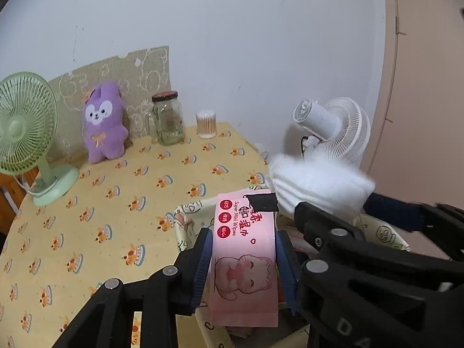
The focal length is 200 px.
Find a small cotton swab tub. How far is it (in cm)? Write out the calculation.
Pixel: (206, 124)
Endpoints: (196, 125), (216, 123)
Size in pixels = √((216 − 196)² + (125 − 123)²) = 20 px
Real size ≈ 5.7 cm
Distance from the camera = focal length × real size / size in pixels = 200 × 5.7 / 20 = 57.0 cm
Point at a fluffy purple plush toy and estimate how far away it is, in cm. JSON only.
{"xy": [104, 124], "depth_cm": 42.1}
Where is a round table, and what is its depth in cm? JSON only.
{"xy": [104, 214], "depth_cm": 30.6}
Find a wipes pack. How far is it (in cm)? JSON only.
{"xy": [244, 260], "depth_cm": 11.1}
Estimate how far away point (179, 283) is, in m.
0.07
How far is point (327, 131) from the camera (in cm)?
62.9
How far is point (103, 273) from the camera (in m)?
0.21
